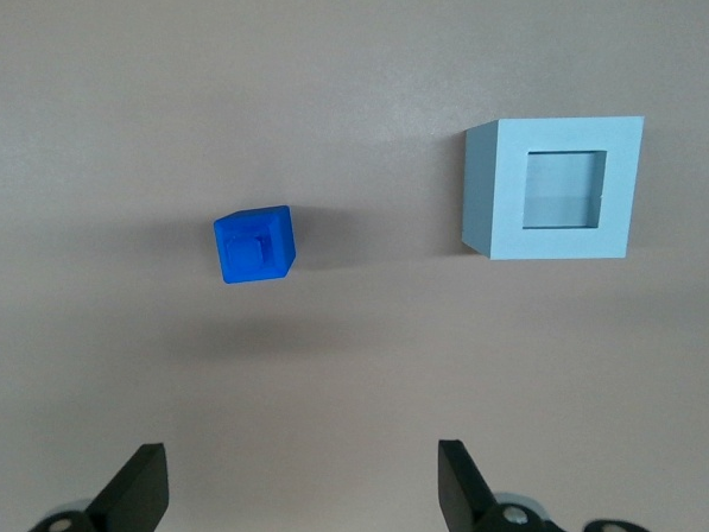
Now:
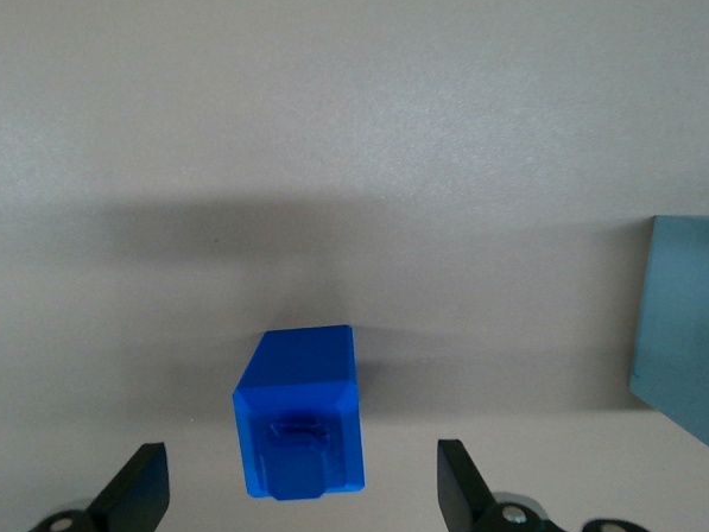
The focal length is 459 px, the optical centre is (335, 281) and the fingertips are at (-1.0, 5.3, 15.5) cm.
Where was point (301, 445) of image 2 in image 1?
[247, 240]
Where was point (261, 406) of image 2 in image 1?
[228, 228]
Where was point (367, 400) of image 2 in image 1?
[301, 255]
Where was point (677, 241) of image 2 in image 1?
[480, 143]
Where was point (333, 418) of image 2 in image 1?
[266, 234]
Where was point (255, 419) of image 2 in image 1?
[226, 236]
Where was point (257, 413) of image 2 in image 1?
[226, 233]
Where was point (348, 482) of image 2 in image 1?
[276, 271]
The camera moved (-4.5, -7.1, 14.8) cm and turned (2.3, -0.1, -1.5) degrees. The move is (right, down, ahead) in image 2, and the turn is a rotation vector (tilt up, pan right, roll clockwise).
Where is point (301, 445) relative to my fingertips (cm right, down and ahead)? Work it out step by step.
Same point in image 1: (247, 240)
Lens distortion: small
Without the rotation = (247, 240) rotated by (-2.3, 0.1, 1.5) degrees = (249, 256)
Disparity in y = 256 - 445 = -189 px
Pixels from centre = 256 - 281 = -25 px
Depth = (focal length * move down - pixels from centre * move ahead) / disparity = (459 * (-7.1) - (-25) * 14.8) / (-189) = (-3258.9 - (-370)) / (-189) = -2888.9 / (-189) = 15.3 cm
Right of the camera = (x - centre x) * depth / focal length = (301 - 335) * 15.3 / 459 = -1.1 cm
Down from the camera = (y - centre y) * depth / focal length = (445 - 281) * 15.3 / 459 = 5.5 cm
From the fingertips = (right, down, depth) - fingertips = (-1.1, 5.5, 15.3) - (-1.0, 5.3, 15.5) = (-0.1, 0.2, -0.2) cm
Is that point where the fingertips would close? yes
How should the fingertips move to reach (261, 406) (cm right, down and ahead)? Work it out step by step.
Same point in image 1: (228, 228)
Lens distortion: small
Without the rotation = (228, 228) rotated by (-2.3, 0.1, 1.5) degrees = (230, 244)
Disparity in y = 244 - 406 = -162 px
Pixels from centre = 244 - 281 = -37 px
Depth = (focal length * move down - pixels from centre * move ahead) / disparity = (459 * (-7.1) - (-37) * 14.8) / (-162) = (-3258.9 - (-547.6)) / (-162) = -2711.3 / (-162) = 16.7 cm
Right of the camera = (x - centre x) * depth / focal length = (261 - 335) * 16.7 / 459 = -2.7 cm
Down from the camera = (y - centre y) * depth / focal length = (406 - 281) * 16.7 / 459 = 4.5 cm
From the fingertips = (right, down, depth) - fingertips = (-2.7, 4.5, 16.7) - (-1.0, 5.3, 15.5) = (-1.7, -0.8, 1.2) cm
Is that point where the fingertips would close? maybe
